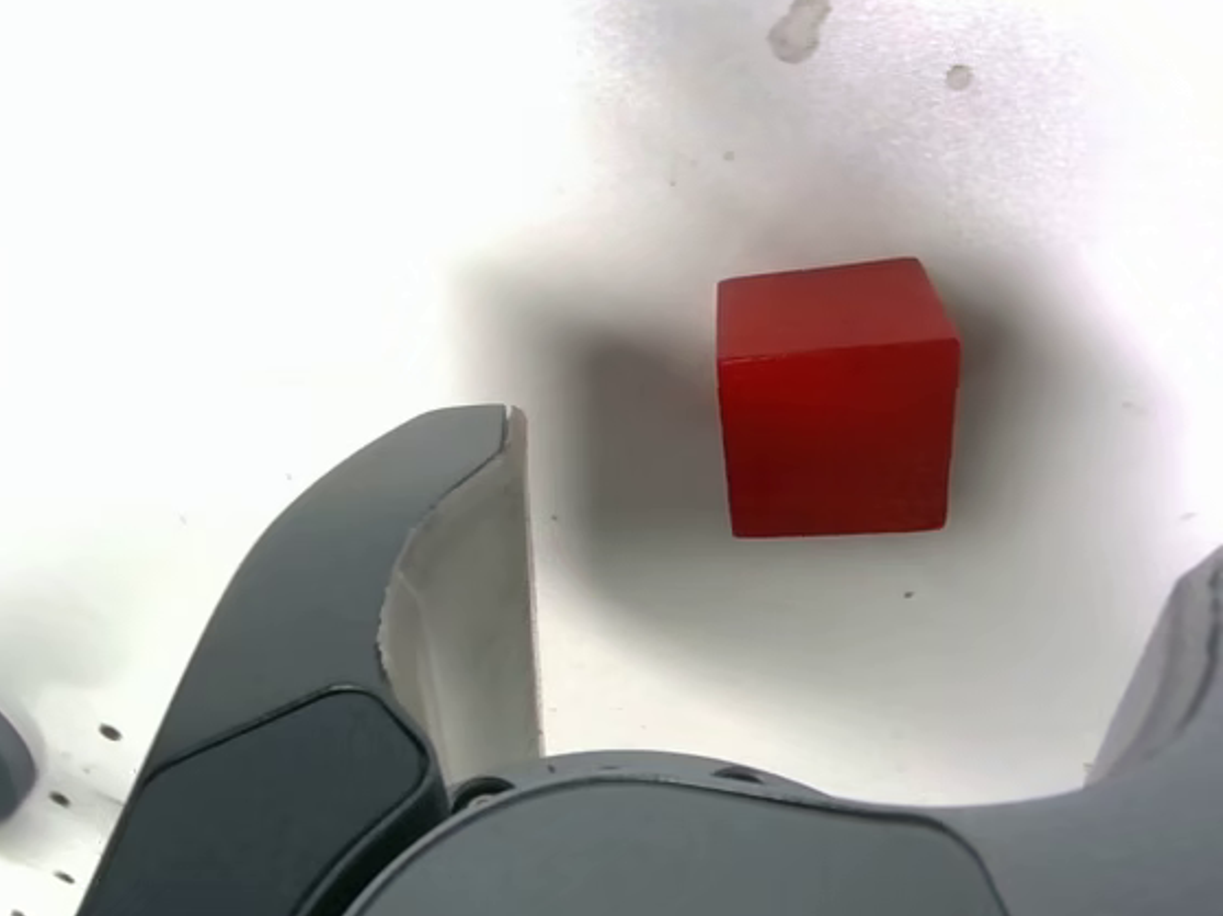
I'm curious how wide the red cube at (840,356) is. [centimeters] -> 4.0
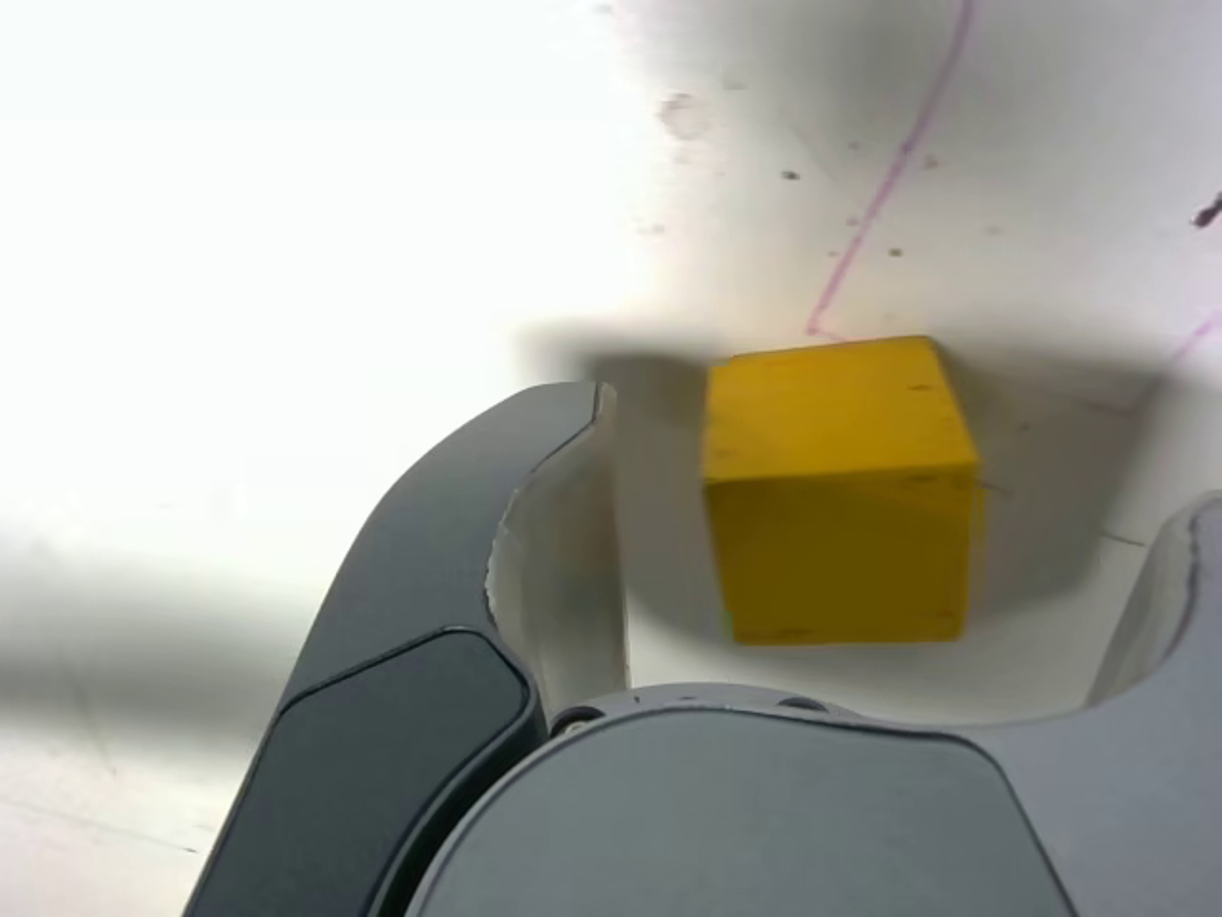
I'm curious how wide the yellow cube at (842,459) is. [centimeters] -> 3.9
